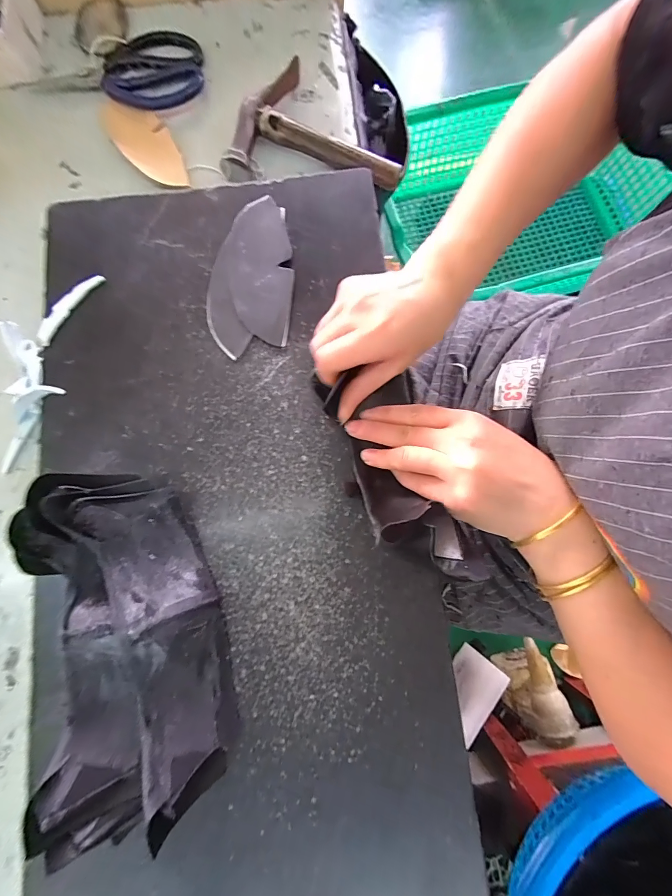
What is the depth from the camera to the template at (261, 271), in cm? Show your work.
Opposite edges: (267, 195), (267, 344)
Real size parallel to the image plane ≈ 12.9 cm
Apparent size = 344 - 195 = 149 px
Focal length ≈ 370 px
Distance = focal length · real size / apparent size = 370 · 12.9 / 149 = 32.0 cm
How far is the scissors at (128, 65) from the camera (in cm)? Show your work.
Opposite edges: (36, 82), (205, 81)
Real size parallel to the image plane ≈ 18.1 cm
Apparent size = √((205 - 36)² + (82 - 81)²) = 169 px
Distance = focal length · real size / apparent size = 370 · 18.1 / 169 = 39.6 cm
